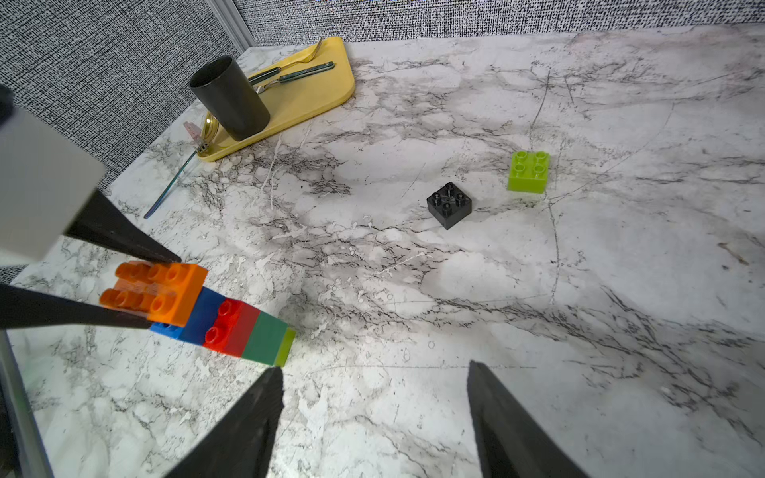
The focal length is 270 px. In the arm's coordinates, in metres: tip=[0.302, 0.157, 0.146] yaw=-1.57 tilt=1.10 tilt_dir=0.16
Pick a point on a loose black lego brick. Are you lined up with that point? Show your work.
Loose black lego brick: at (449, 205)
Going straight down, the gripper lands at: (425, 411)
Offset right in the image ~ 0.042 m
Offset up in the image ~ 0.157 m
Image right, in the arm's axes = (cos(yaw), sin(yaw)) = (cos(-1.57), sin(-1.57)) = (0.001, -1.000)
Image up, in the arm's axes = (-sin(yaw), cos(yaw)) = (1.000, 0.001)
Move = offset right * image right + offset up * image up = 0.042 * (0.001, -1.000) + 0.157 * (1.000, 0.001) = (0.157, -0.042) m
Target = tip + move = (0.302, 0.157) + (0.157, -0.042) = (0.459, 0.115) m
Distance to move = sqrt(0.157**2 + (-0.042)**2) = 0.163 m
Lined up (within 0.02 m)? 0.163 >= 0.02, so no
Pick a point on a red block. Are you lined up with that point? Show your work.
Red block: at (231, 327)
Going straight down, the gripper lands at: (425, 411)
Offset right in the image ~ -0.111 m
Offset up in the image ~ 0.039 m
Image right, in the arm's axes = (cos(yaw), sin(yaw)) = (cos(-1.57), sin(-1.57)) = (0.001, -1.000)
Image up, in the arm's axes = (-sin(yaw), cos(yaw)) = (1.000, 0.001)
Move = offset right * image right + offset up * image up = -0.111 * (0.001, -1.000) + 0.039 * (1.000, 0.001) = (0.039, 0.111) m
Target = tip + move = (0.302, 0.157) + (0.039, 0.111) = (0.341, 0.268) m
Distance to move = sqrt(0.039**2 + 0.111**2) = 0.118 m
Lined up (within 0.02 m)? 0.118 >= 0.02, so no
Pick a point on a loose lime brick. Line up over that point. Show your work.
Loose lime brick: at (528, 171)
Going straight down, the gripper lands at: (425, 411)
Offset right in the image ~ 0.120 m
Offset up in the image ~ 0.180 m
Image right, in the arm's axes = (cos(yaw), sin(yaw)) = (cos(-1.57), sin(-1.57)) = (0.001, -1.000)
Image up, in the arm's axes = (-sin(yaw), cos(yaw)) = (1.000, 0.001)
Move = offset right * image right + offset up * image up = 0.120 * (0.001, -1.000) + 0.180 * (1.000, 0.001) = (0.180, -0.120) m
Target = tip + move = (0.302, 0.157) + (0.180, -0.120) = (0.482, 0.037) m
Distance to move = sqrt(0.180**2 + (-0.120)**2) = 0.216 m
Lined up before the move (within 0.02 m)? 0.216 >= 0.02, so no
